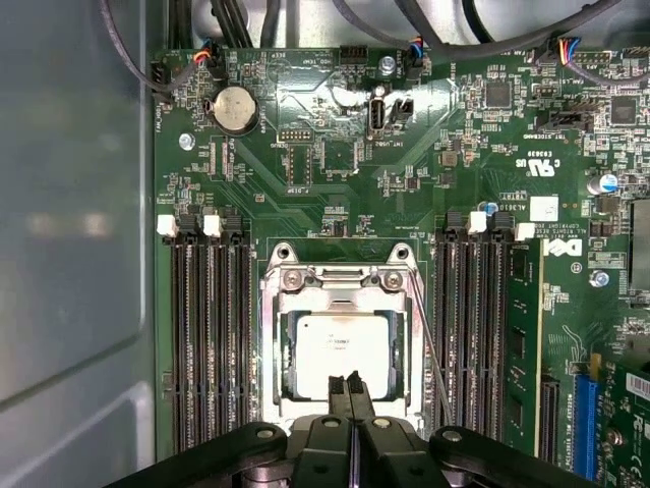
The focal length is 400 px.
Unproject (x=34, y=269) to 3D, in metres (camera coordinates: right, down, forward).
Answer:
(-0.088, 0.008, 0.120)

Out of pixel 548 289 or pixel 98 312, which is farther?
pixel 548 289

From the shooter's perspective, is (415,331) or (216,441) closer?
(216,441)

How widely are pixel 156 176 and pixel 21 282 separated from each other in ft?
0.292

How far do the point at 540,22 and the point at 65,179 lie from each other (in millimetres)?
224

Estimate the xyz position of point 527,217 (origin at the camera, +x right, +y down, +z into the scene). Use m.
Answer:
(0.095, -0.012, 0.189)

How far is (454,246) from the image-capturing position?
0.185 metres

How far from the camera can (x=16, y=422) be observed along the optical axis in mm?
112

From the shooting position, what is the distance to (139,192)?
18.4cm

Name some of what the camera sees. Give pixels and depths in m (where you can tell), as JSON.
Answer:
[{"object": "thin wire locking lever", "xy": [435, 363]}, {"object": "silvery cpu cover", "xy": [273, 347], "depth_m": 0.190}]

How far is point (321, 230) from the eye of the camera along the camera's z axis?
0.191 meters

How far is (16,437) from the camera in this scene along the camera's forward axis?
11.2cm

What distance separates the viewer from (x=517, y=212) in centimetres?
18.9

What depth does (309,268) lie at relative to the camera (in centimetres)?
18.5

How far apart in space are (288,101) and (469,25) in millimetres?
96

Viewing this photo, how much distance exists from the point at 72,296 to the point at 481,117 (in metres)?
0.185

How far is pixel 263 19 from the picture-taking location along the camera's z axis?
8.14 inches
